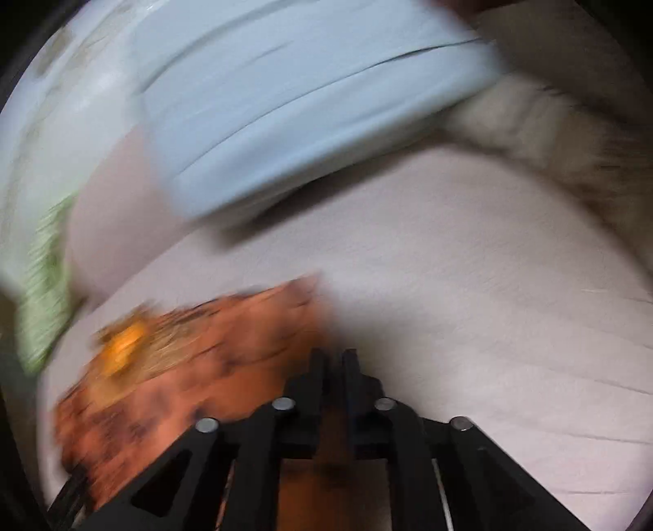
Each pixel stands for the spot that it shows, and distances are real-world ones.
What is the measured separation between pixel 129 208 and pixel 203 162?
0.273m

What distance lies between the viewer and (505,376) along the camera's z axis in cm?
12.5

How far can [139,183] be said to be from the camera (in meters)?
0.286

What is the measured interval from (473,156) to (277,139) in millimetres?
222

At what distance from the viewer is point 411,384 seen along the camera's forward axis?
14.8cm

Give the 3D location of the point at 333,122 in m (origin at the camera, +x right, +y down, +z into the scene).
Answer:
(0.001, -0.123, 0.160)

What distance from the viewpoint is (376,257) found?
0.212 metres

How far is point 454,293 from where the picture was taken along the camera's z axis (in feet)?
0.554

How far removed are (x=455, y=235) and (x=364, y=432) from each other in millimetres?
178

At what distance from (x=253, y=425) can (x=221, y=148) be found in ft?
0.617

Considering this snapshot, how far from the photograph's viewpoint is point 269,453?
57mm

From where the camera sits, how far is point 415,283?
186 mm

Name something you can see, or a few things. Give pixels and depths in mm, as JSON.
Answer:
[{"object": "pale blue pillow", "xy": [309, 105], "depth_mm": 156}]

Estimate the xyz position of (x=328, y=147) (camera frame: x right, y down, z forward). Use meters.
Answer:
(-0.003, -0.103, 0.165)

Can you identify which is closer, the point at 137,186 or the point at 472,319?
the point at 472,319

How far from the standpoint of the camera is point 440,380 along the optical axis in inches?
5.61

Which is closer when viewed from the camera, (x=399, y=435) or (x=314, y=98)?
(x=399, y=435)
